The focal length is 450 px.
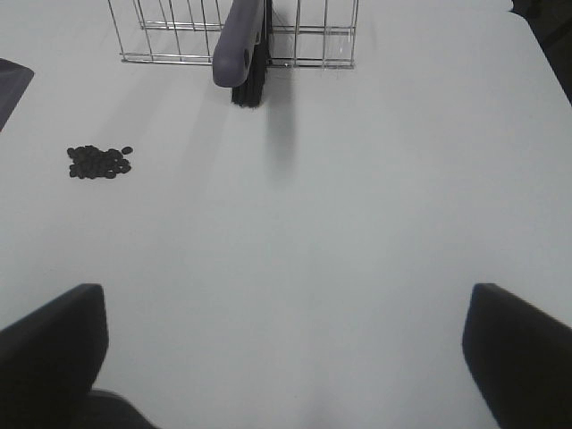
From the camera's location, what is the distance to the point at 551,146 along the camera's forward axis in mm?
488

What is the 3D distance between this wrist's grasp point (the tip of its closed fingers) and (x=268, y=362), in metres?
0.239

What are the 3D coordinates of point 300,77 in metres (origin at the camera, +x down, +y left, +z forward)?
(-0.154, -0.018, 0.565)

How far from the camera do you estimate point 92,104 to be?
1.732 feet

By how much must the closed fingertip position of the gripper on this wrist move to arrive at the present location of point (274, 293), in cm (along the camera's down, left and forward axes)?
(4.8, 1.0, 25.6)

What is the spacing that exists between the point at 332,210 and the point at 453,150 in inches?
6.20

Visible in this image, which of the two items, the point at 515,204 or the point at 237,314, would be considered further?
the point at 515,204

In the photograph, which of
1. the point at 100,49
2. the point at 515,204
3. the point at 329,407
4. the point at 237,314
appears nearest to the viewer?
the point at 329,407

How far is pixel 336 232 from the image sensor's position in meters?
0.415

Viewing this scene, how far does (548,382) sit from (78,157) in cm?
47.6

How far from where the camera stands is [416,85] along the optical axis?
55.4cm

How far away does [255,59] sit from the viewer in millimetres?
527

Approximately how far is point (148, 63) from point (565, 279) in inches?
20.48

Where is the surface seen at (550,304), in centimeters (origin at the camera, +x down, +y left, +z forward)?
(8.7, -21.8, 37.2)

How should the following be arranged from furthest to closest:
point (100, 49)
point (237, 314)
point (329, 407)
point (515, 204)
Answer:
1. point (100, 49)
2. point (515, 204)
3. point (237, 314)
4. point (329, 407)

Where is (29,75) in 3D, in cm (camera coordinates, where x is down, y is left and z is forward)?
(-15.2, 31.6, 55.6)

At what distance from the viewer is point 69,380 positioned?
10.1cm

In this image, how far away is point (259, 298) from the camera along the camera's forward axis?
37.4 cm

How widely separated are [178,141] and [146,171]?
0.051m

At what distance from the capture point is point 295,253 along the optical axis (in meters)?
0.401

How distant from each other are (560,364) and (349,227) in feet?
1.096

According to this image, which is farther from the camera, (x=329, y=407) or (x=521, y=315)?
(x=329, y=407)

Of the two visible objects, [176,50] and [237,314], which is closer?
[237,314]

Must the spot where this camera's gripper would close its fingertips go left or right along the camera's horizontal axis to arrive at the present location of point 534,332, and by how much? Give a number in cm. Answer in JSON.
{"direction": "right", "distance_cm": 5.1}

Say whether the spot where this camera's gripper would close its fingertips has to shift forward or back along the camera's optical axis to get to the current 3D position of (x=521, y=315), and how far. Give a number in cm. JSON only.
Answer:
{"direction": "back", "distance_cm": 2.2}

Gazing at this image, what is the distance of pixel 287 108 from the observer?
526mm

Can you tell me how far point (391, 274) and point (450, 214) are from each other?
0.304 ft
